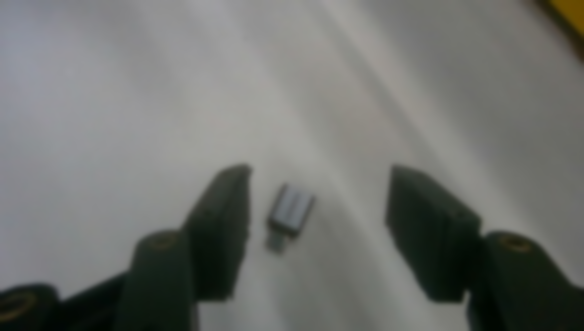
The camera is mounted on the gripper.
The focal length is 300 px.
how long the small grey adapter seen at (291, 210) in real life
1.1 in
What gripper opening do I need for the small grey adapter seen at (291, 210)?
0.5 in
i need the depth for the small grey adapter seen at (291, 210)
5.0 in
